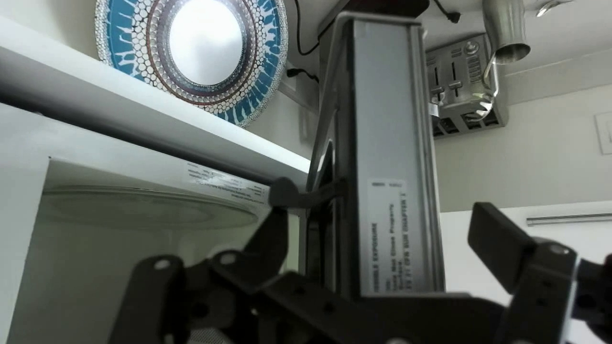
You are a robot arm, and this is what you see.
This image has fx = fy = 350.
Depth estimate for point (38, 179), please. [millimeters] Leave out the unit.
213

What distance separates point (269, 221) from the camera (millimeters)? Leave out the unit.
136

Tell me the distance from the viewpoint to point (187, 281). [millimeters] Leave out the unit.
98

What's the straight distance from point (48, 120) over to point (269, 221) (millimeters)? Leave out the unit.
180

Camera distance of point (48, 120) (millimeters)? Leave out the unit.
222

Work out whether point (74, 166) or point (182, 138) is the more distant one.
point (182, 138)

